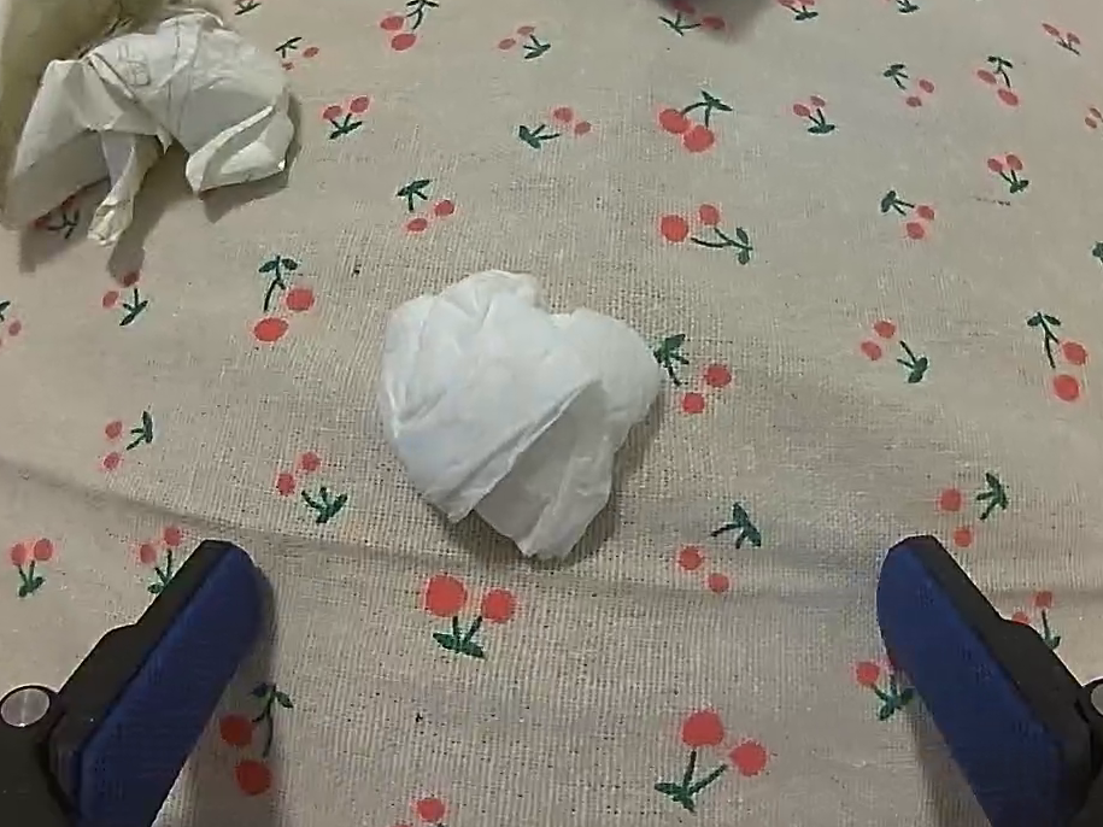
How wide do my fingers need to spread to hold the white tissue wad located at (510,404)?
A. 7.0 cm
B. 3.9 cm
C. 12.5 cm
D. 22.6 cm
B. 3.9 cm

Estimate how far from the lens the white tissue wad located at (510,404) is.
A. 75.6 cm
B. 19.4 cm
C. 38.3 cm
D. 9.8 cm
D. 9.8 cm

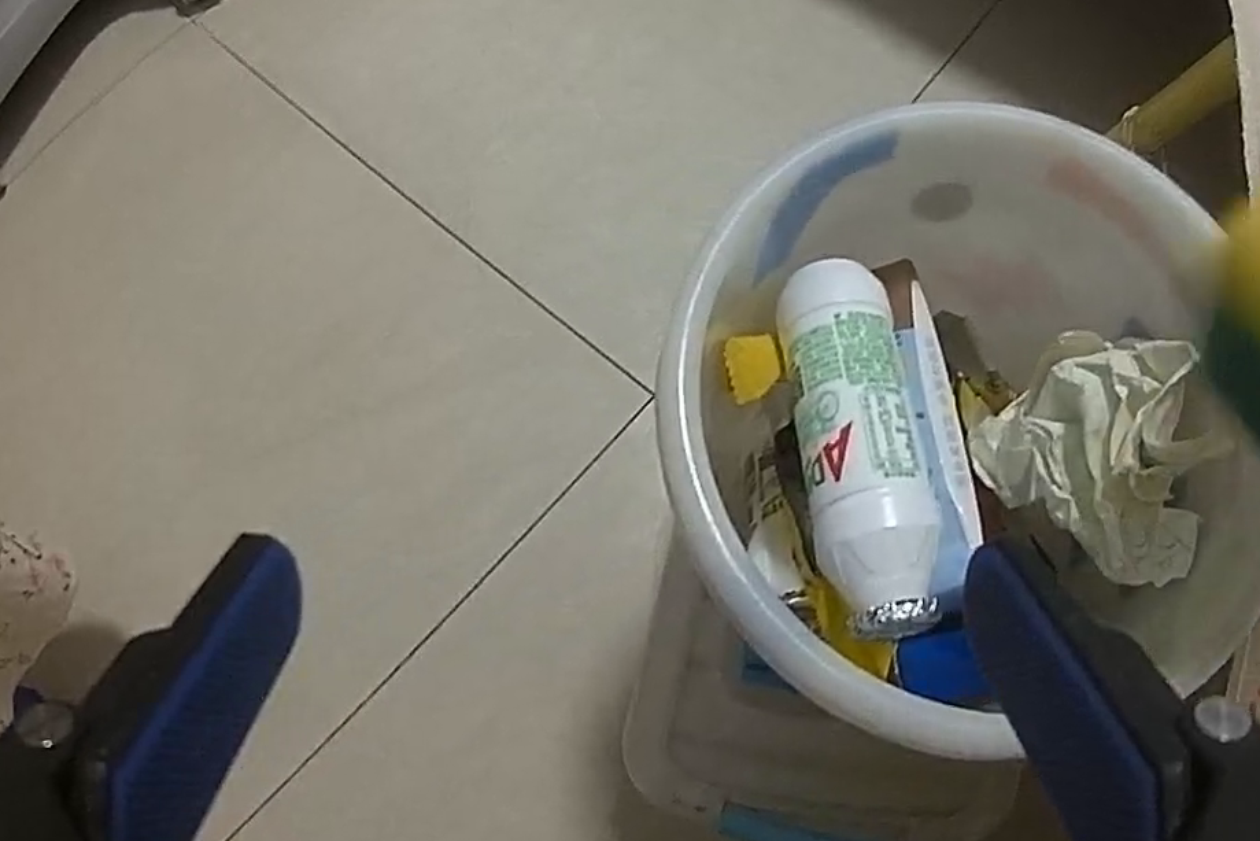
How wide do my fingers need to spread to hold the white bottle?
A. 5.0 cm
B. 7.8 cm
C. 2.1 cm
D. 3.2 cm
D. 3.2 cm

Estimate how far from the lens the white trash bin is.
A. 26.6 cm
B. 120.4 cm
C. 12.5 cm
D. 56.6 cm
A. 26.6 cm

